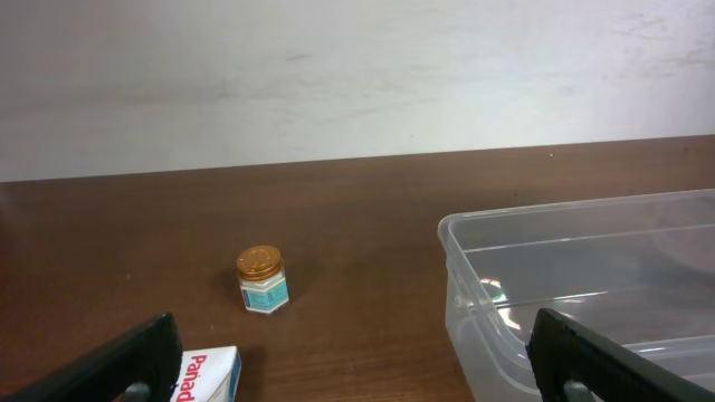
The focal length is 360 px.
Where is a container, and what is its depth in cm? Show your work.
Pixel: (259, 262)
Edges: (257, 246), (267, 313)
Size in the image = sqrt((267 - 257)**2 + (313 - 246)**2) = 68 px
Actual size ~ 6.0 cm
Depth = focal length * actual size / size in the image = 360 * 6.0 / 68 = 31.8 cm
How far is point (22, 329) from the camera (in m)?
0.317
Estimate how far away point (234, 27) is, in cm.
51.9
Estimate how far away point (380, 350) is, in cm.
28.9
